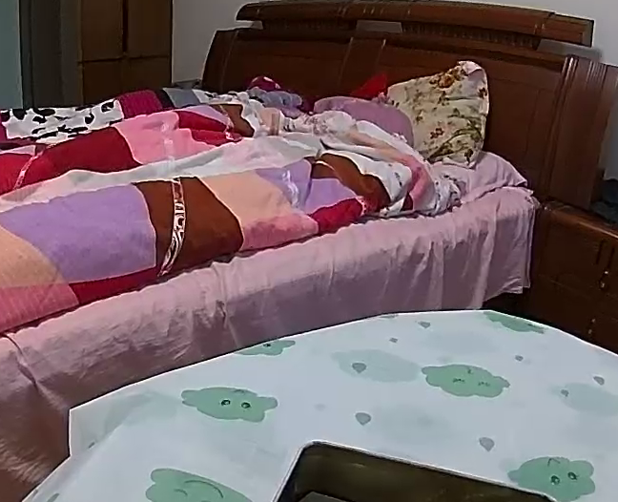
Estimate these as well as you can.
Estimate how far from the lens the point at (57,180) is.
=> 106 cm.
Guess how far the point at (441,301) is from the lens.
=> 142 cm.
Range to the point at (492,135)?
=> 187 cm.
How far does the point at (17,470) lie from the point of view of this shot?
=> 73 cm.
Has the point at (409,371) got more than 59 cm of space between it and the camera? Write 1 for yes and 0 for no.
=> 0
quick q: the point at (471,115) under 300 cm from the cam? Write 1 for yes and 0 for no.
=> 1
